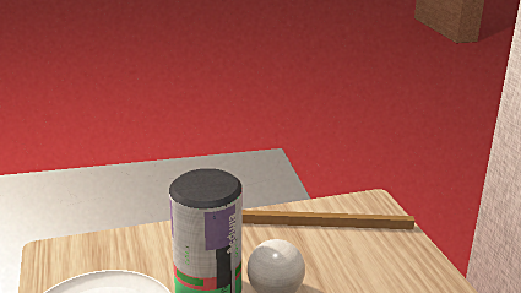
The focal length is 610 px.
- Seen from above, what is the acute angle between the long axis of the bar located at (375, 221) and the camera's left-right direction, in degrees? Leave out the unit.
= 3
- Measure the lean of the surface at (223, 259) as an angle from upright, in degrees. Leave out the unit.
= 0
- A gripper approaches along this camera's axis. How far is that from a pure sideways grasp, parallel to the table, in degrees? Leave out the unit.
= 27
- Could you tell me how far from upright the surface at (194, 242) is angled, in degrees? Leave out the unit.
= 0
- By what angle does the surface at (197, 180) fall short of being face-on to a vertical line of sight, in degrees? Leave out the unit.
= 0
